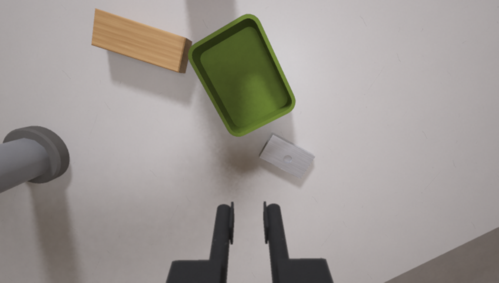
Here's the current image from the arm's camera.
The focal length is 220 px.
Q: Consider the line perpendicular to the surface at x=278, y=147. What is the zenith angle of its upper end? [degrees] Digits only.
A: 0
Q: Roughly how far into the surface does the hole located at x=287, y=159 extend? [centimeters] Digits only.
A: 0.3
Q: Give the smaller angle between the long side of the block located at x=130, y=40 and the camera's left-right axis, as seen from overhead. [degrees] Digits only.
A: 17
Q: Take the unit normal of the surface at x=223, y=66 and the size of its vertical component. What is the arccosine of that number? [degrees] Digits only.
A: 0
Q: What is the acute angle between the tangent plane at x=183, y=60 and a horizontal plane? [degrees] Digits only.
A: 89
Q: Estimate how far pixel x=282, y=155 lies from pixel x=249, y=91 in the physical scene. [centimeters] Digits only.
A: 10.6
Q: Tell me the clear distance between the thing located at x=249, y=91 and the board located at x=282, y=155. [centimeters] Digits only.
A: 2.3
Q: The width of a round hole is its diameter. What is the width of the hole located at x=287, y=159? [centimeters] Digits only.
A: 1.3
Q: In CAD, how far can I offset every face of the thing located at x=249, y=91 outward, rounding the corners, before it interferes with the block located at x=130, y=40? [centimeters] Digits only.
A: 1.1
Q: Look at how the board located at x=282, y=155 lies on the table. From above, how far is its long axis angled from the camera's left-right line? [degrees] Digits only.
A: 28
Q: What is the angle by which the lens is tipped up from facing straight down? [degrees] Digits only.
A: 15
